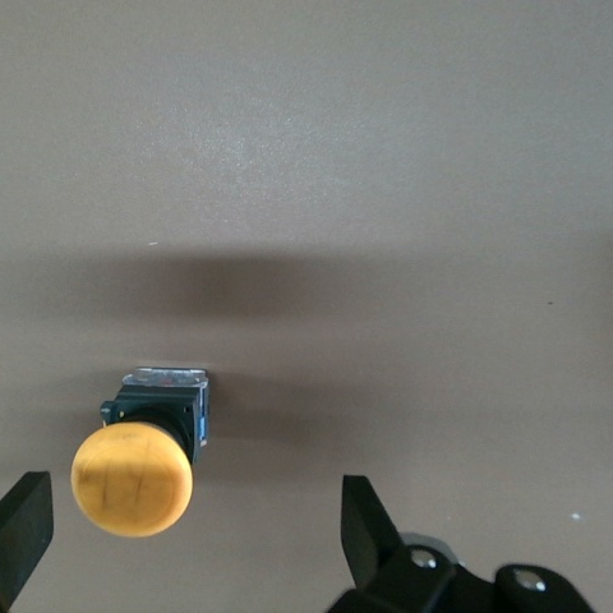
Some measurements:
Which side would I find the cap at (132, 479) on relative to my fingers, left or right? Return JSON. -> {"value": "left"}
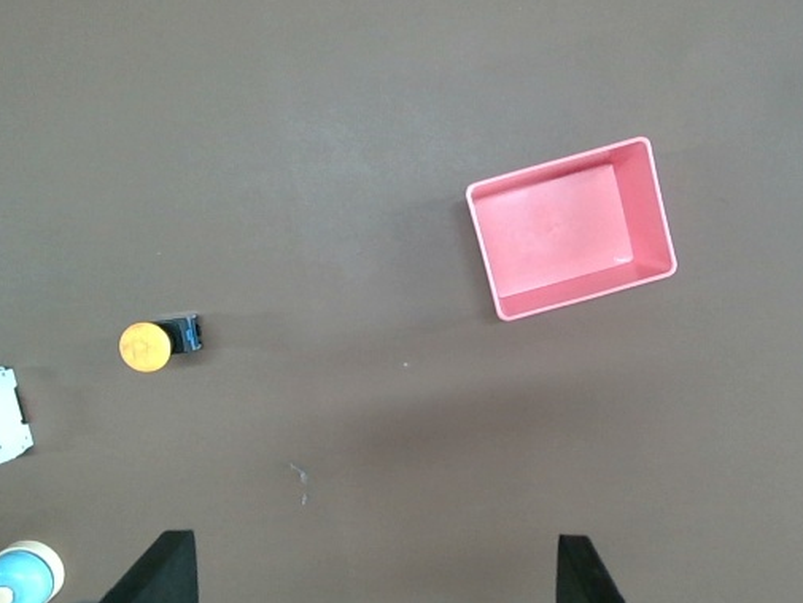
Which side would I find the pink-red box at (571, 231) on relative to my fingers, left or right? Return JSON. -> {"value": "right"}
